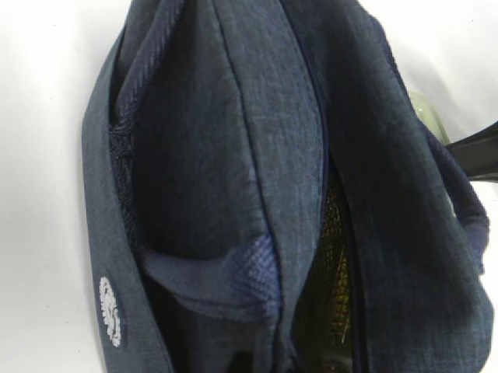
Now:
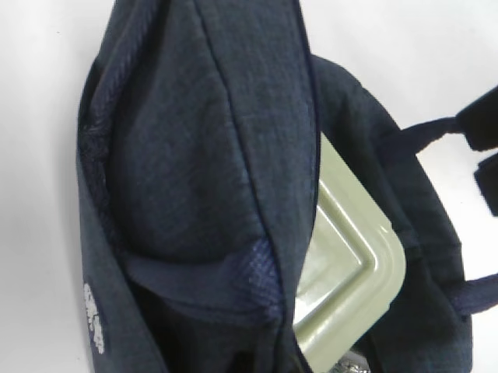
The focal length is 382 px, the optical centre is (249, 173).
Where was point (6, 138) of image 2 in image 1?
[9, 134]
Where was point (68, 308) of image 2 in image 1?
[74, 303]
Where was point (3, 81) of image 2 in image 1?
[5, 76]
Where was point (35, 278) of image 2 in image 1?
[40, 273]
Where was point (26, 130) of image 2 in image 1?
[28, 126]
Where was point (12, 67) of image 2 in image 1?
[14, 63]
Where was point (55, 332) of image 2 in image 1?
[61, 327]
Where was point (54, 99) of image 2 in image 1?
[56, 95]
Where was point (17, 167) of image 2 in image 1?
[20, 163]
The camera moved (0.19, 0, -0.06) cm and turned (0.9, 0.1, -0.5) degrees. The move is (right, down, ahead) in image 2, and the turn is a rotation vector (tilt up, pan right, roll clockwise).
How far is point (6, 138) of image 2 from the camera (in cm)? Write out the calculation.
Match in image 1: (9, 134)
Lens distortion: small
Corrected for the turn = (9, 134) rotated by (-0.9, -0.1, 0.5) degrees = (9, 138)
Disparity in x = 9 - 6 = 3 px, too small to triangulate
Depth by eye ≈ 30.4 cm
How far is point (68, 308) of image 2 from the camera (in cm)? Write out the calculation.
Match in image 1: (74, 303)
Lens distortion: small
Corrected for the turn = (74, 303) rotated by (-0.9, -0.1, 0.5) degrees = (71, 308)
Disparity in x = 71 - 68 = 3 px, too small to triangulate
Depth by eye ≈ 28.2 cm
